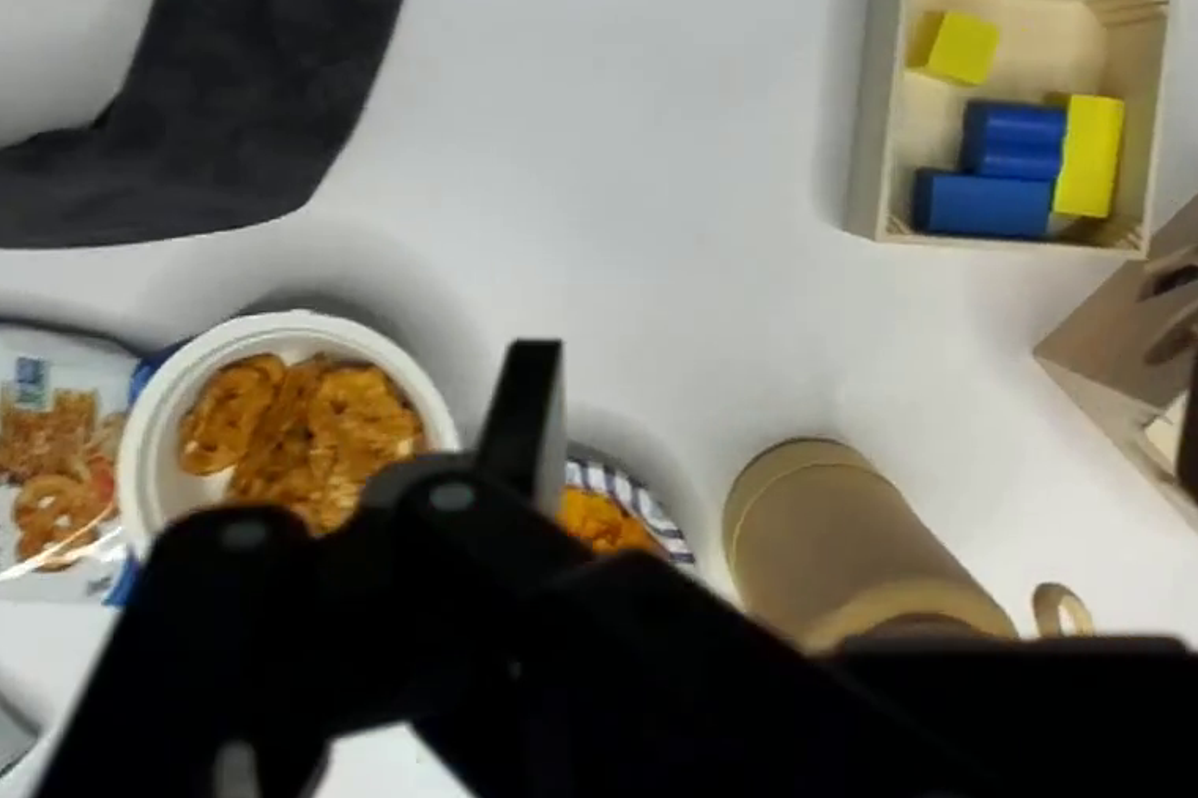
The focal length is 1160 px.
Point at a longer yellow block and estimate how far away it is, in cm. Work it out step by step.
Pixel: (1088, 158)
Opposite edges: (1081, 219), (1096, 97)
Apparent size = sqrt((1096 - 1081)**2 + (219 - 97)**2) = 123 px
Physical size ~ 6.0 cm
Distance from the camera = focal length * physical size / apparent size = 1160 * 6.0 / 123 = 56.6 cm
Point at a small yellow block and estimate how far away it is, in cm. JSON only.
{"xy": [962, 49], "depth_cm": 56.4}
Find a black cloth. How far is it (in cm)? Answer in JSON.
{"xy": [249, 59], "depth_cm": 55.0}
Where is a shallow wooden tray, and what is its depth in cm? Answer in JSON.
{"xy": [875, 111], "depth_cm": 56.8}
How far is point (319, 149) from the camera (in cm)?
57.5
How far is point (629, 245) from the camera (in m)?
0.60
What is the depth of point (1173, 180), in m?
0.61
